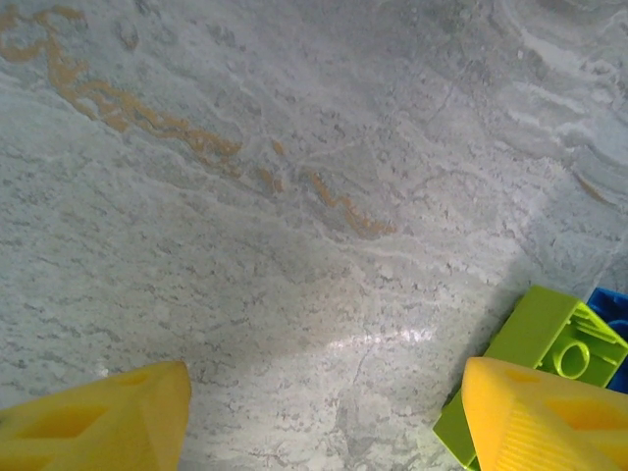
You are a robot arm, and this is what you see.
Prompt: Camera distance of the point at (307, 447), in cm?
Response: about 12.8 cm

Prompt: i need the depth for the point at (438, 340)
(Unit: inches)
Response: about 5.3 in

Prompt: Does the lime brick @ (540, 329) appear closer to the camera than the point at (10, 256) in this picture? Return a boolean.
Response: false

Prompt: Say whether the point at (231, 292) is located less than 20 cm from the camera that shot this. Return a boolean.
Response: true

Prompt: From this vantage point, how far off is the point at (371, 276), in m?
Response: about 0.125 m

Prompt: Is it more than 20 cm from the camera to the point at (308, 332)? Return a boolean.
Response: false

